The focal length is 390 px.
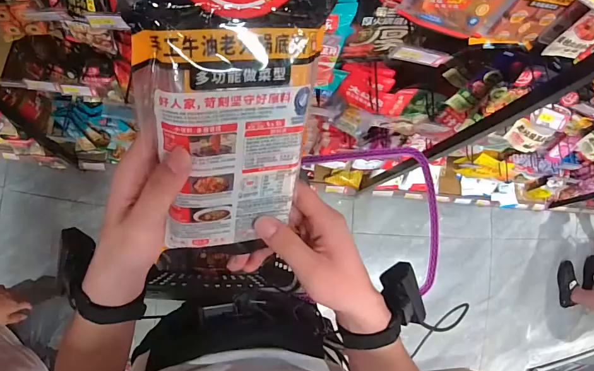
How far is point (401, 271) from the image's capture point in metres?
0.383

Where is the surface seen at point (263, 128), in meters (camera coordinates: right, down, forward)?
(-0.022, -0.037, 0.251)

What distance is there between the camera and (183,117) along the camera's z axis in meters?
0.226

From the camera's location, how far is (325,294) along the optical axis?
1.018 ft

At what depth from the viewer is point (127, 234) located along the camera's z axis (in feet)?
0.800

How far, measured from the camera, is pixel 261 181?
0.279 metres

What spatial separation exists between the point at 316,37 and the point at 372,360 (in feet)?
1.070

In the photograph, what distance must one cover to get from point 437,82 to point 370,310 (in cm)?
80.2

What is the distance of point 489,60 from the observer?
77.7cm

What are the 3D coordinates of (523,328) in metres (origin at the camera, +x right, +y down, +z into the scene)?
(1.216, 0.767, 1.708)

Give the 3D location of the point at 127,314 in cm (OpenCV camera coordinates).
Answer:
(-14.7, 11.8, 31.0)

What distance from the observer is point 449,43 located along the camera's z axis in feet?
3.074

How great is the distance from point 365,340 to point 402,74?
776mm

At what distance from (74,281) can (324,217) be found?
225 mm

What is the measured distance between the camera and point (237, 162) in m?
0.259

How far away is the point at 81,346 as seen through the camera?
0.312 metres

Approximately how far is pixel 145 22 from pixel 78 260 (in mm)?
221
